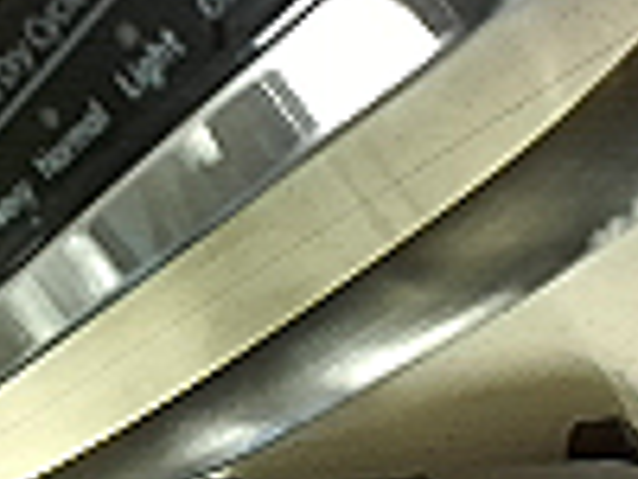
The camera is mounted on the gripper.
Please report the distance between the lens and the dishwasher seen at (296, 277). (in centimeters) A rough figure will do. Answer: Depth: 94 centimeters.
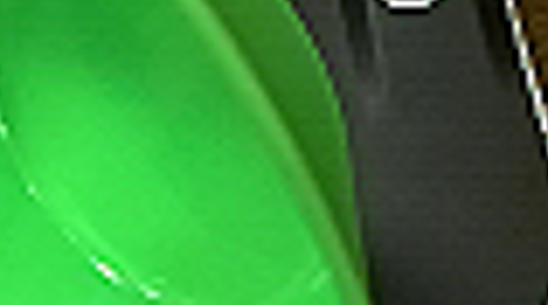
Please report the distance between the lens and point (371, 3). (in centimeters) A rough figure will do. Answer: Depth: 46 centimeters.
